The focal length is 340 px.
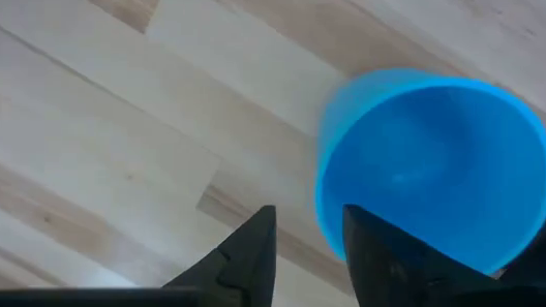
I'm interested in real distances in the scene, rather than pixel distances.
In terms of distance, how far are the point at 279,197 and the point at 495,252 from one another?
0.127 m

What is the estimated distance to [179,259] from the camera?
25.5 cm

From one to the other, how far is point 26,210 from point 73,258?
51 millimetres

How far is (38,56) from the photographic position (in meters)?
0.218

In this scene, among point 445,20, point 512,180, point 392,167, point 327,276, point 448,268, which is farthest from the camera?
point 327,276

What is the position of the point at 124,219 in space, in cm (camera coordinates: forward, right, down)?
(24.9, -11.0, 4.9)

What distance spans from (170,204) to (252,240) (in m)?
0.178

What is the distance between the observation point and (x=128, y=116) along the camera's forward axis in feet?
0.735

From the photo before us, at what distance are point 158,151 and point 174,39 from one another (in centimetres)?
7.4

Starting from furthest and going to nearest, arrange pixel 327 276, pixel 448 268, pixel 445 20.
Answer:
pixel 327 276
pixel 445 20
pixel 448 268

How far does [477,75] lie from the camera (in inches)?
7.61

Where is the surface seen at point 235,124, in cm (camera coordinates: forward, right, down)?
(21.8, -2.4, -1.9)

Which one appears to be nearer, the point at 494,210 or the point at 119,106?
the point at 494,210

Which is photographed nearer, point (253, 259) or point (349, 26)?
point (253, 259)

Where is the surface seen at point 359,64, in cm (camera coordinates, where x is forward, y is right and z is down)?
(19.9, 5.1, -5.2)

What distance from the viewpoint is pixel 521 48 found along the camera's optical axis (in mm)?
186

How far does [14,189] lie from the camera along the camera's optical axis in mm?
251

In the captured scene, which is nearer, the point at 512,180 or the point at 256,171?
the point at 512,180

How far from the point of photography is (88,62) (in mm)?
216

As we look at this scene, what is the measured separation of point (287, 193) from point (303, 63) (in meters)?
0.086

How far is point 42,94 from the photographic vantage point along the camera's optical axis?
0.740ft

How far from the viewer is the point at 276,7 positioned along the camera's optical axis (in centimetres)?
19.4

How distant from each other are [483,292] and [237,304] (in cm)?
3.6
